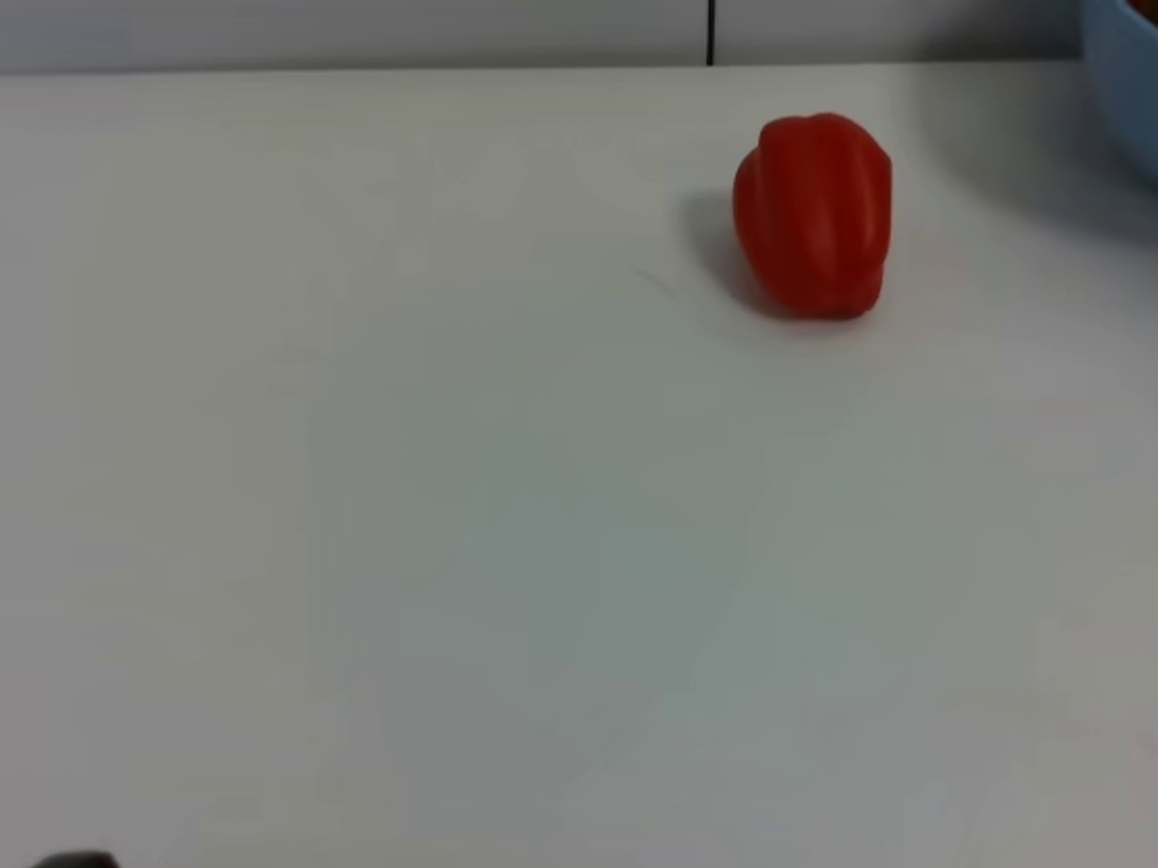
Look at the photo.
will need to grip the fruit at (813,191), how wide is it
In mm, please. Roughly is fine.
67 millimeters
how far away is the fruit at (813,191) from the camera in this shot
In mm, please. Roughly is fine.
521 millimeters
